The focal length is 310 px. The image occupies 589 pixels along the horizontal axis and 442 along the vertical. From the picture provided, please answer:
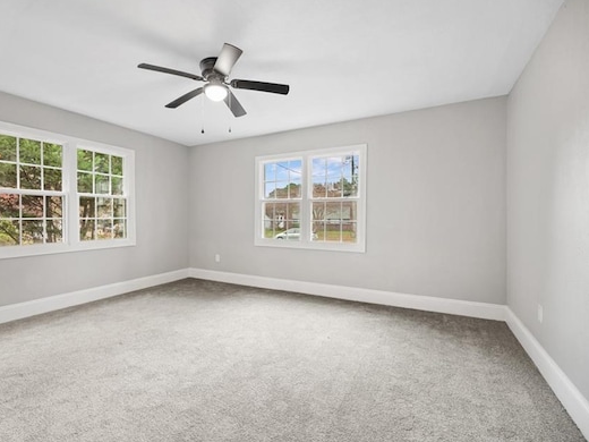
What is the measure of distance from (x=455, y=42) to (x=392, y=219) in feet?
7.17

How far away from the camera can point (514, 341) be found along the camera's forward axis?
3.08 meters

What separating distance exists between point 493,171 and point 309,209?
7.71ft

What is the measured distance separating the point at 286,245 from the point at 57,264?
10.4 ft

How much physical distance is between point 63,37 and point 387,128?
11.9 feet

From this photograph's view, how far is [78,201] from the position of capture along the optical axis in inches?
157

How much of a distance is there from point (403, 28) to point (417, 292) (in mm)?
3021

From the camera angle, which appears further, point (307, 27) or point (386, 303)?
point (386, 303)

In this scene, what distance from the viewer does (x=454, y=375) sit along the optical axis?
2.42 meters

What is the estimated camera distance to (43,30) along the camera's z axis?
2.20 m

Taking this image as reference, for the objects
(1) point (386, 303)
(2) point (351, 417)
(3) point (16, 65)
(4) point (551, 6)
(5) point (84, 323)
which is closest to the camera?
(2) point (351, 417)

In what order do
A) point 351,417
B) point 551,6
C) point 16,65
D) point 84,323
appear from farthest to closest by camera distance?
1. point 84,323
2. point 16,65
3. point 551,6
4. point 351,417

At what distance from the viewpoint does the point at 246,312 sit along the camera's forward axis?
151 inches

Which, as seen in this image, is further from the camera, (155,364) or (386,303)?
(386,303)

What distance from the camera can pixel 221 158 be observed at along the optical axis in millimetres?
5559

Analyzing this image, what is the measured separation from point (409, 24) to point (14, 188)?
4328mm

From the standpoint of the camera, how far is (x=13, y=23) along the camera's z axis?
2109 millimetres

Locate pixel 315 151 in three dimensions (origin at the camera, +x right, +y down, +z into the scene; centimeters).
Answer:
(30, -105, 478)

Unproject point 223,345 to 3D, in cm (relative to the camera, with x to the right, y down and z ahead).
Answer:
(-67, 116, 284)

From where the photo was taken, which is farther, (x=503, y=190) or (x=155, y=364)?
(x=503, y=190)

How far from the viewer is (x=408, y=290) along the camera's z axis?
4189 mm

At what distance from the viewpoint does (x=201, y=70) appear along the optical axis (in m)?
2.83

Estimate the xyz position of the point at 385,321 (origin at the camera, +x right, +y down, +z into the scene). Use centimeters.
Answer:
(102, 114, 362)
